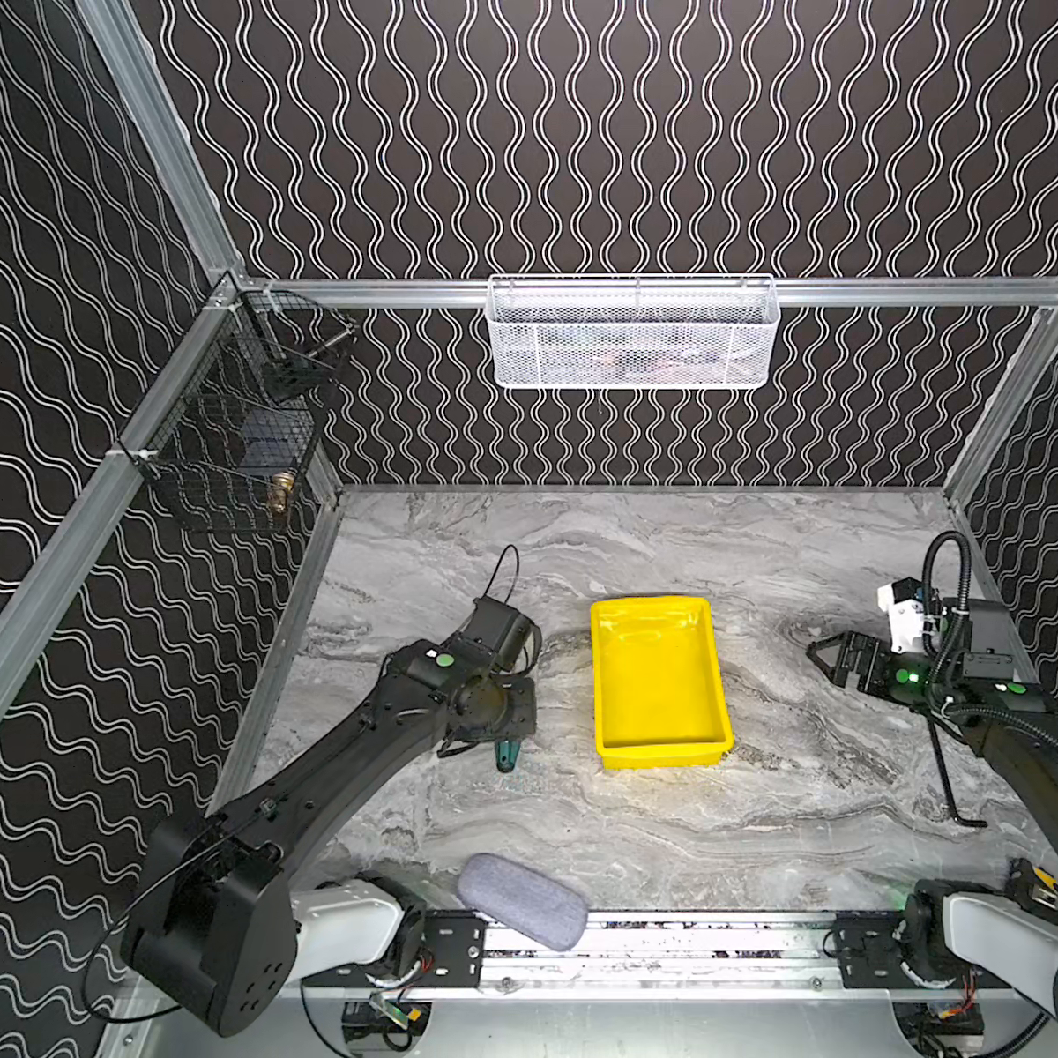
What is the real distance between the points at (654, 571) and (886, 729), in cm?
42.6
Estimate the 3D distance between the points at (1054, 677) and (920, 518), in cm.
33.9
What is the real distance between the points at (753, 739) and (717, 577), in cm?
28.6
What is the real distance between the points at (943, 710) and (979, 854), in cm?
34.2
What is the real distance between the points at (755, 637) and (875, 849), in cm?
33.3
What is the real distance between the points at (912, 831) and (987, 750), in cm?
31.8
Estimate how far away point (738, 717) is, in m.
0.948
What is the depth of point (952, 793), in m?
0.873
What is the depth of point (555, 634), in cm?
102.9
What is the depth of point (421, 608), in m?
1.072
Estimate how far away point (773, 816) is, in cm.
86.0
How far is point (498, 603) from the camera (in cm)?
67.0
